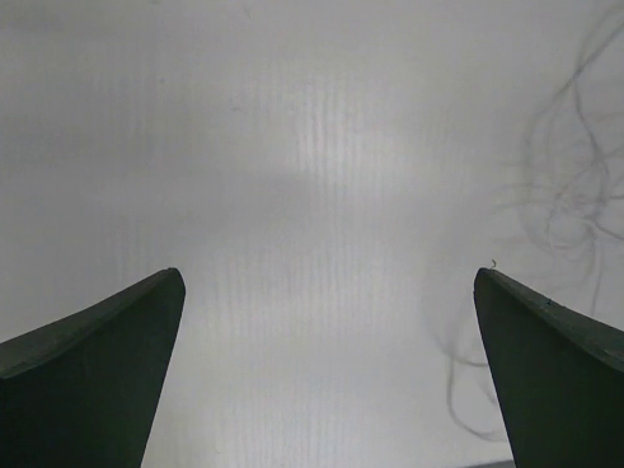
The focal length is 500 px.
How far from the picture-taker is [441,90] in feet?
0.834

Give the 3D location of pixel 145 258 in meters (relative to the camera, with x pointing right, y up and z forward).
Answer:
(-0.079, -0.012, 0.240)

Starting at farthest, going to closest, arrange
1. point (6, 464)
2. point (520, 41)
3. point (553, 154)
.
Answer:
point (553, 154) → point (520, 41) → point (6, 464)

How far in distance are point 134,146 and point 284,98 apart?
0.072m

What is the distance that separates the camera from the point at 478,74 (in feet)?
0.843

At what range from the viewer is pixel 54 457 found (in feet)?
0.278

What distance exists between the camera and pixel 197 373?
0.857 feet

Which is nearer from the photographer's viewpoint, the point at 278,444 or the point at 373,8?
the point at 373,8

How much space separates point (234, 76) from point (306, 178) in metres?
0.059

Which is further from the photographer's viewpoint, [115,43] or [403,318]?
[403,318]

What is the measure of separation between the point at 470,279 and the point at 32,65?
0.797 ft

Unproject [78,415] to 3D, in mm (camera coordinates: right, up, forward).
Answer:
(-42, -33, 92)

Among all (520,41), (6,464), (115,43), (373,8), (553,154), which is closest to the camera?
(6,464)

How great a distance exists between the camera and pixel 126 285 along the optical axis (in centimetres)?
24.1

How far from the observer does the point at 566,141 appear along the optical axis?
280 millimetres

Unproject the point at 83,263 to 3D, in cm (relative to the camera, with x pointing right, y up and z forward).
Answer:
(-10.5, -1.4, 23.4)

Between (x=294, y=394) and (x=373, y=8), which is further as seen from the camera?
(x=294, y=394)

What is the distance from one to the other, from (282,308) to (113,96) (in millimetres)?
130

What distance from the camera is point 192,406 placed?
266mm

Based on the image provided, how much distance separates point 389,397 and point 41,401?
0.792ft

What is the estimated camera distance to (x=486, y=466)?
328 millimetres

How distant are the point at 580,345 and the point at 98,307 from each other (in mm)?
99

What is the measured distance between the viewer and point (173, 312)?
144 millimetres
